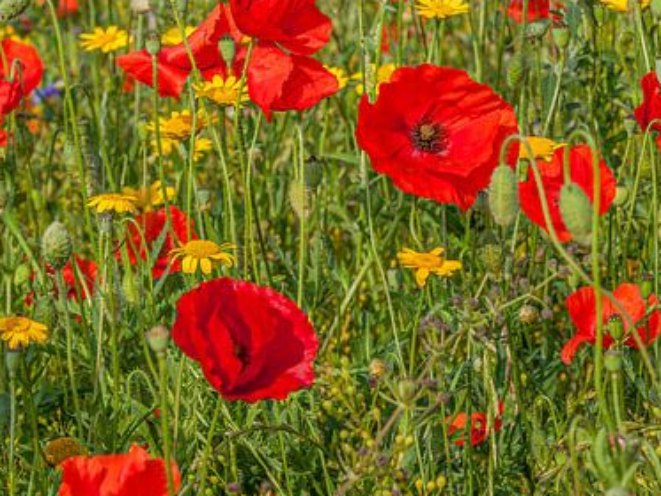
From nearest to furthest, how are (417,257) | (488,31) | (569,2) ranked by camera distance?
(417,257) < (569,2) < (488,31)

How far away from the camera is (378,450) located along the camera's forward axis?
1.82 meters

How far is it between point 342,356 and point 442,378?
0.43m

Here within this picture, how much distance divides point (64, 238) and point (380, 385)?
0.42m

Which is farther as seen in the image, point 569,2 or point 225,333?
point 569,2

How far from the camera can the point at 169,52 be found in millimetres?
2344

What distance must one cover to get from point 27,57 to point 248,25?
434 mm

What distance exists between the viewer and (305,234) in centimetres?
223

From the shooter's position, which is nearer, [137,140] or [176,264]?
[176,264]

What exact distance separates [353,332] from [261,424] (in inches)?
20.0

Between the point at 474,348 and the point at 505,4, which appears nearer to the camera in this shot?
the point at 474,348

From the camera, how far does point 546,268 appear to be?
2.38 m

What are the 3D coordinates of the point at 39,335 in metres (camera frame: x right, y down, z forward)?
(-0.36, 0.11, 2.15)

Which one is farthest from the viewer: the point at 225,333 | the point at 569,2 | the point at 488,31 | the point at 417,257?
the point at 488,31

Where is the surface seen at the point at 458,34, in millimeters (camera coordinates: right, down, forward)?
(260, -437, 3501)

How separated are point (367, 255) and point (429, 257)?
22cm

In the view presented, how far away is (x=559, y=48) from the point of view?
2.45 m

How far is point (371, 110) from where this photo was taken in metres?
2.02

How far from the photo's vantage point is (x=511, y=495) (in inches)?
83.1

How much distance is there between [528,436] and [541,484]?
0.69 feet

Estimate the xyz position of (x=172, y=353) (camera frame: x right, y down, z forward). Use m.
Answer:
(-0.20, 0.13, 2.17)

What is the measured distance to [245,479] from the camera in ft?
7.30

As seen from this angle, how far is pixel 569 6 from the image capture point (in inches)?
100
